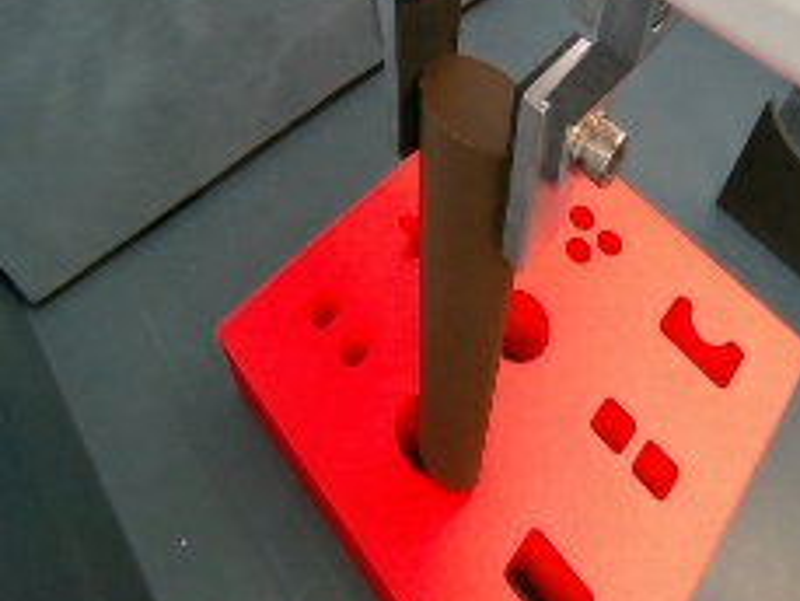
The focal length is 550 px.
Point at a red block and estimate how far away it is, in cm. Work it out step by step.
Location: (641, 389)
Opposite edges: (367, 575), (713, 265)
Span in pixels = √((713 − 367)² + (575 − 265)²) = 465 px
Real span ≈ 23.2 cm
Distance = focal length × real span / span in pixels = 550 × 23.2 / 465 = 27.4 cm
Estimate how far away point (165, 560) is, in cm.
28.0
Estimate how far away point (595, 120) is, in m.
0.11
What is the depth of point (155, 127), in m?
0.36
